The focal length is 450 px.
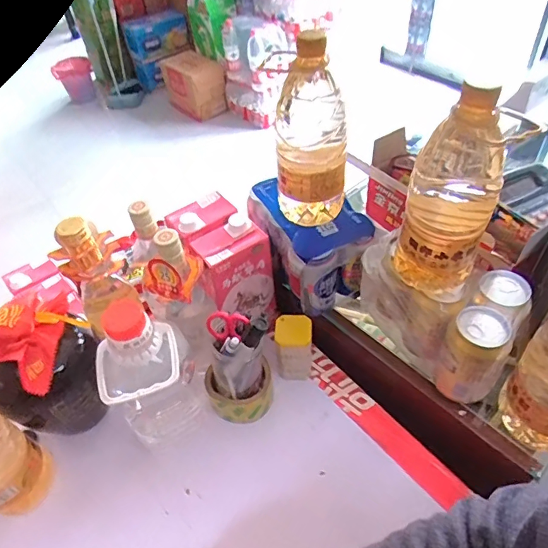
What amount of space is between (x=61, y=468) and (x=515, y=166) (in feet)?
3.890

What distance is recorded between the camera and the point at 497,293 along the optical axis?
0.504 metres

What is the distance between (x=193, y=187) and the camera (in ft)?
5.386

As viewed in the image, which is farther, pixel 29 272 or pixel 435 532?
pixel 29 272

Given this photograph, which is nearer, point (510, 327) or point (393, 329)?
point (510, 327)

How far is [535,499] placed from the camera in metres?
0.307

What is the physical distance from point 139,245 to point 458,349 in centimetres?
41.0

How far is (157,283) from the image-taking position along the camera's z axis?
21.60 inches

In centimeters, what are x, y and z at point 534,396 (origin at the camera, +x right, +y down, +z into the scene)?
(25.8, 12.2, 44.5)

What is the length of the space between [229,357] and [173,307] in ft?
0.325

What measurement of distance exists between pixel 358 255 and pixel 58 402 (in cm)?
41.5

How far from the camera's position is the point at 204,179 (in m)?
1.592

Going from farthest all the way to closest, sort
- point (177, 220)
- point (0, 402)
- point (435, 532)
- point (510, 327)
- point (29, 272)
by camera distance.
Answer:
point (29, 272) → point (177, 220) → point (0, 402) → point (510, 327) → point (435, 532)

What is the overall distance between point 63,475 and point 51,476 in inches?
0.60

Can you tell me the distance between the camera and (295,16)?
8.310ft

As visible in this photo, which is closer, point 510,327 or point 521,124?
point 510,327

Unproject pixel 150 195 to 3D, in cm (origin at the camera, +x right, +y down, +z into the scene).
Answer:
(-49.5, -31.5, 180.4)

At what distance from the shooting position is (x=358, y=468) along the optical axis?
1.893 feet

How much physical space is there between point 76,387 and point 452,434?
0.464 metres

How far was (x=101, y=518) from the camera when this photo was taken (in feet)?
1.842

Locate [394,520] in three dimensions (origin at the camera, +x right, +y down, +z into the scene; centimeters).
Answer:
(14.2, 29.2, 53.3)

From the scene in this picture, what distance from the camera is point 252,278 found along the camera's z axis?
2.074 feet

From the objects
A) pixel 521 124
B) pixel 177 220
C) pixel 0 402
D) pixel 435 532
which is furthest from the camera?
pixel 521 124
